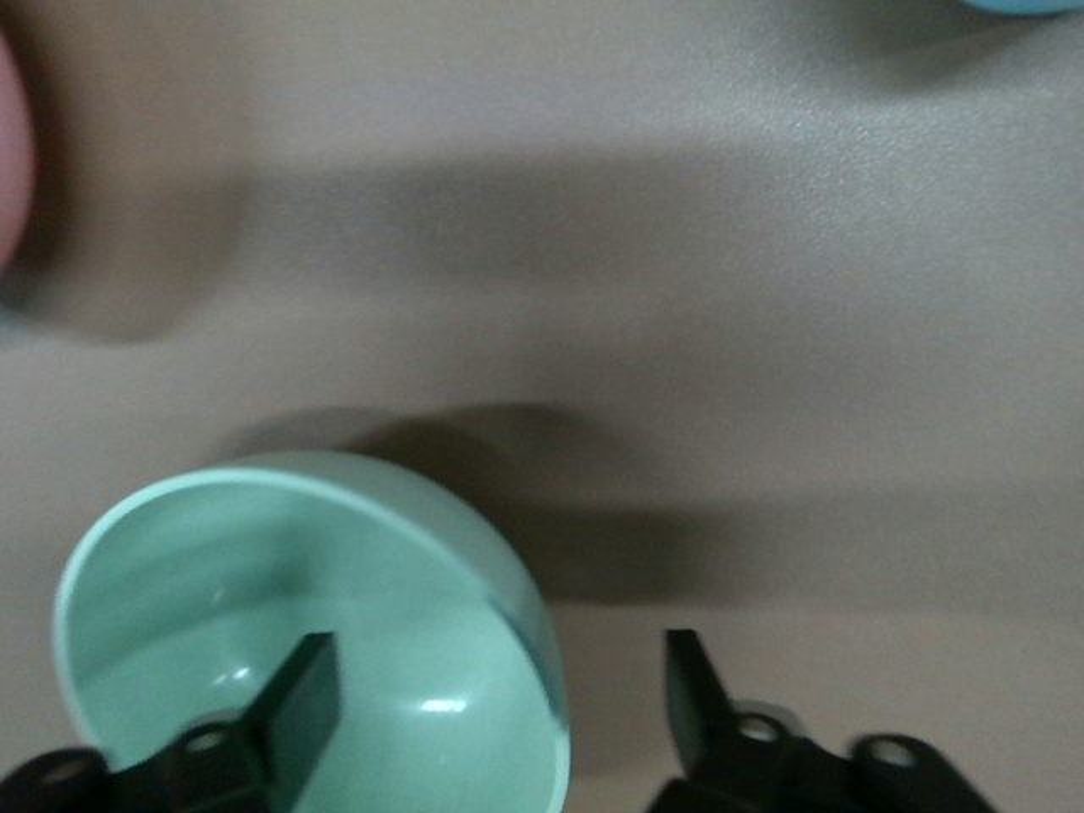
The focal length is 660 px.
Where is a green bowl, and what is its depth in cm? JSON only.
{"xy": [271, 595], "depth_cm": 21.2}
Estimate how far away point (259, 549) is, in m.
0.205
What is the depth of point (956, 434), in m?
0.167
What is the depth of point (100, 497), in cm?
22.7
